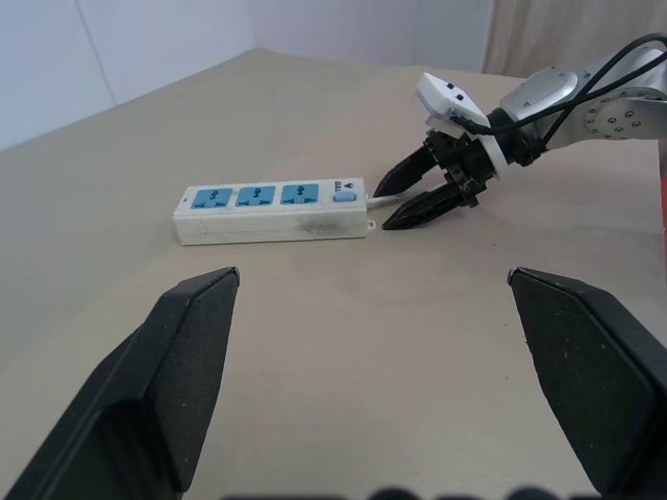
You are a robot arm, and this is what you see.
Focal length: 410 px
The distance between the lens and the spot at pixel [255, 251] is 36 cm.
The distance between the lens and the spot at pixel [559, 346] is 8 cm.
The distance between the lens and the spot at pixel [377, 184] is 41 cm.
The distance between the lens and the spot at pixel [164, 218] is 41 cm.
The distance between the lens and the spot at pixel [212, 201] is 37 cm.
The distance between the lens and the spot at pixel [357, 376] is 26 cm.
